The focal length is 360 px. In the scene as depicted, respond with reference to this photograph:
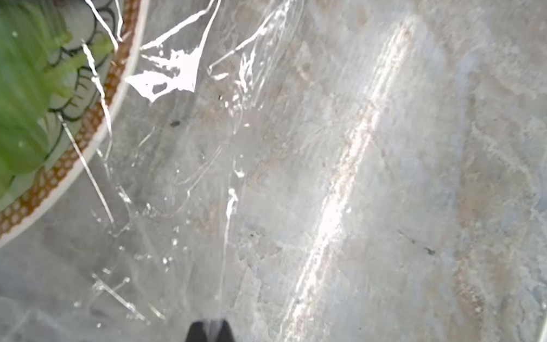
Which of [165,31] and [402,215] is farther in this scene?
[402,215]

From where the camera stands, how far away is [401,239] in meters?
0.170

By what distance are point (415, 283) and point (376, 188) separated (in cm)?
4.2

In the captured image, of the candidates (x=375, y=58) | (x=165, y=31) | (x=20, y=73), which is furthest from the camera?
(x=375, y=58)

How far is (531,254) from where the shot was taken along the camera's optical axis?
184 millimetres

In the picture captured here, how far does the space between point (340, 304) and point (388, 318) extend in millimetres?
22

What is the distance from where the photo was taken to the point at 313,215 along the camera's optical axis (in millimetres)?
161

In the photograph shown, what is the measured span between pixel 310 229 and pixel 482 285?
0.078m

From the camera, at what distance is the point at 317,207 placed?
0.528 feet

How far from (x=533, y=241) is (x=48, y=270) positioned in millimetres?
206

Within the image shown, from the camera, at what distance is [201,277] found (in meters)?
0.153

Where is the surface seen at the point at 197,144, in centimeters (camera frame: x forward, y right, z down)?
(14.7, -3.2, -1.0)

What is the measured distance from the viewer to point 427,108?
0.167 meters

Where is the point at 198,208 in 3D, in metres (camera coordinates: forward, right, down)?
(0.150, -0.032, 0.014)

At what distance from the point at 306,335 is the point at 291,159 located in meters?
0.069

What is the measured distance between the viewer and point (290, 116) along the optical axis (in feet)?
0.507

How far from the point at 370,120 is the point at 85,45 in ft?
0.381

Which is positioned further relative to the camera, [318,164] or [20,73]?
[318,164]

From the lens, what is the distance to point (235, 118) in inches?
5.89

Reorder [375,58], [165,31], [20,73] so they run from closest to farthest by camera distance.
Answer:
[20,73] < [165,31] < [375,58]

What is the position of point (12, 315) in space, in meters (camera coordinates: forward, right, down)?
(0.138, -0.105, 0.055)

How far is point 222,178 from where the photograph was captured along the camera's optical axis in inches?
5.95

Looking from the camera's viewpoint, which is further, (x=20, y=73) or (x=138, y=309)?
(x=138, y=309)
